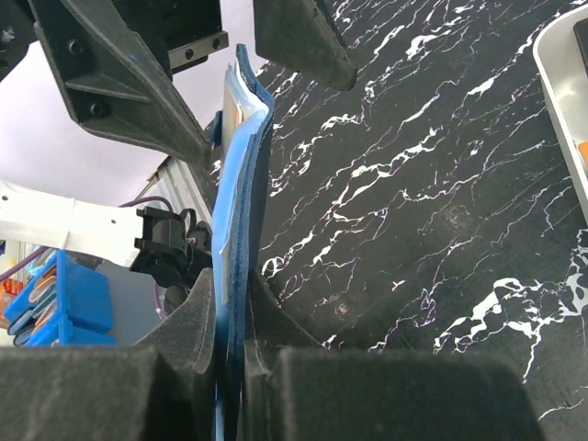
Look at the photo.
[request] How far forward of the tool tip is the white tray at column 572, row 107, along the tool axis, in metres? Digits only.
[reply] 0.228
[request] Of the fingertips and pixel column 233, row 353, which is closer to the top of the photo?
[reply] the fingertips
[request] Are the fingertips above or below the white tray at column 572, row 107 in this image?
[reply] below
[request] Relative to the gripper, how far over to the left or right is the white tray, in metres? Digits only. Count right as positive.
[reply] 0.320
